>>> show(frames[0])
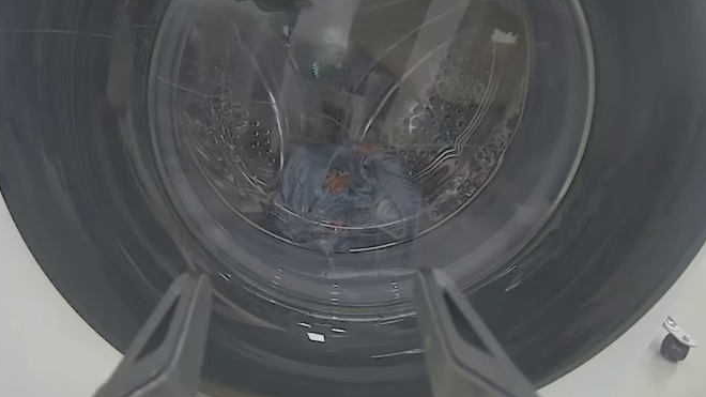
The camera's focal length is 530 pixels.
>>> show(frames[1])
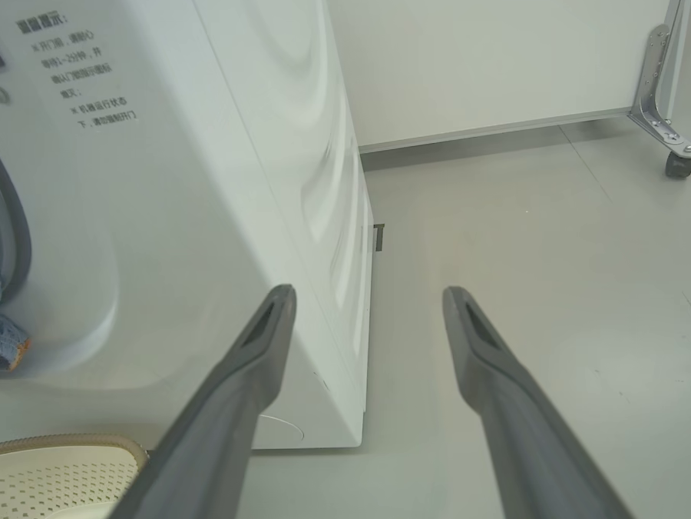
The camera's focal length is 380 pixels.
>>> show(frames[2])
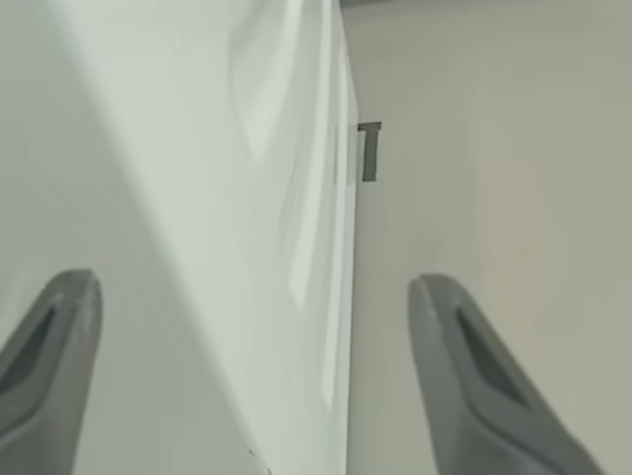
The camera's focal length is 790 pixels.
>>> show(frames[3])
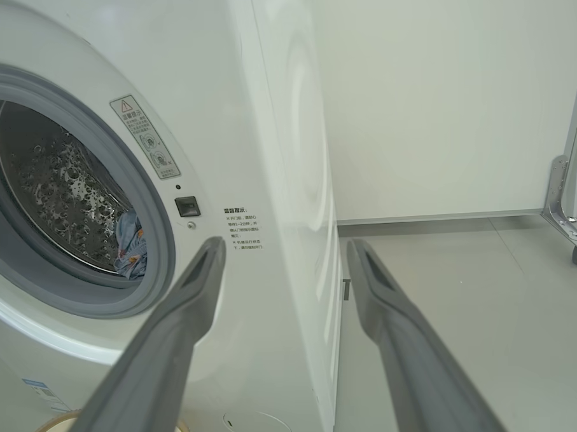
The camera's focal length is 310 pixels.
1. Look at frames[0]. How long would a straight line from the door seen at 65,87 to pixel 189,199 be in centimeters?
Just about 10 cm.
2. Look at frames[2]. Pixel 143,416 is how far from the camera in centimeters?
27 cm from the camera.
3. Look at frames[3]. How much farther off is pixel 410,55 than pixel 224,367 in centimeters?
It's 31 cm deeper.
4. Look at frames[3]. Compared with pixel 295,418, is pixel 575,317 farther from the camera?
yes
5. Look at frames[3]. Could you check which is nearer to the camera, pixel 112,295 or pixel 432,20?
Pixel 112,295 is closer to the camera.
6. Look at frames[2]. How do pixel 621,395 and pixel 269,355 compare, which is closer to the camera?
Pixel 269,355 sits closer.
